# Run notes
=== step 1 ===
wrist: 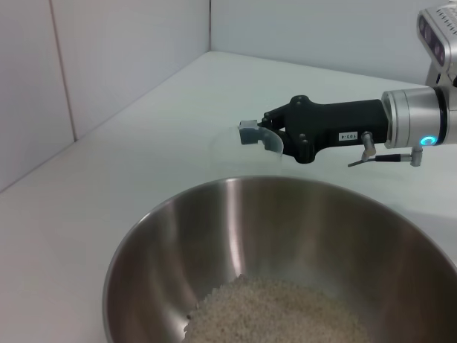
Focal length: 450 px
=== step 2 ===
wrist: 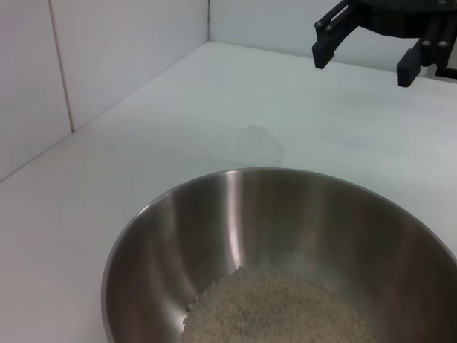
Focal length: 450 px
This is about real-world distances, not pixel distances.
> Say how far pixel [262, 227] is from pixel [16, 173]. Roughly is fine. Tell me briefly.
Close to 29 cm.
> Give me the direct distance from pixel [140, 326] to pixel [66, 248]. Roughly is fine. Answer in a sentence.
The distance is about 15 cm.
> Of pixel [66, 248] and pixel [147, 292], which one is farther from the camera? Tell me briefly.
Looks like pixel [66, 248].
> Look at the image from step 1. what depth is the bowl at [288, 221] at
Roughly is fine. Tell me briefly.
Estimated at 38 cm.
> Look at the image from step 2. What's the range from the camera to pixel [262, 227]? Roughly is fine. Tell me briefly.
About 38 cm from the camera.
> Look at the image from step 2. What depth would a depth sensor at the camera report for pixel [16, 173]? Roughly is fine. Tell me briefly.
50 cm or so.
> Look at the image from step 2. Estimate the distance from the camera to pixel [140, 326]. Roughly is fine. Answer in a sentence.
The camera is 30 cm from pixel [140, 326].
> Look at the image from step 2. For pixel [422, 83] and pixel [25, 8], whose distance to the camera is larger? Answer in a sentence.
Pixel [422, 83] is deeper.
